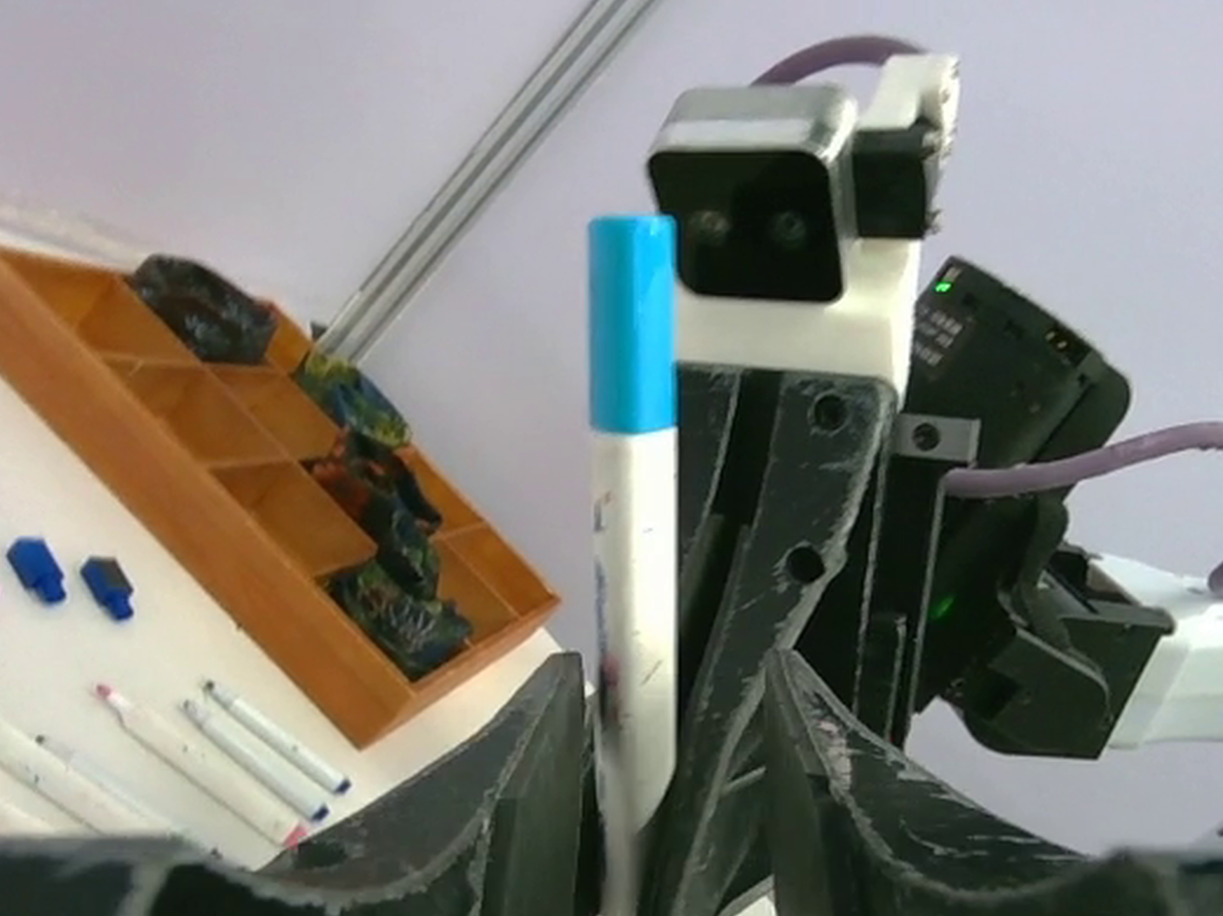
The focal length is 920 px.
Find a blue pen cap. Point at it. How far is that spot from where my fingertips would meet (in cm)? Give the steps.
Where the fingertips would meet: pixel (673, 671), depth: about 14.9 cm
Blue pen cap: pixel (634, 259), depth: about 12.5 cm
Ahead = object depth - fingertip depth = 12.5 - 14.9 = -2.4 cm
Right of the fingertips: about -0.5 cm
Down from the fingertips: about -5.9 cm
Total distance = sqrt(ahead^2 + right^2 + down^2) = sqrt((-2.4)^2 + (-0.5)^2 + (-5.9)^2) = 6.4 cm
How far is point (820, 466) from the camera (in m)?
0.184
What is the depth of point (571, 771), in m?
0.133
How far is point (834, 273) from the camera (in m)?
0.203
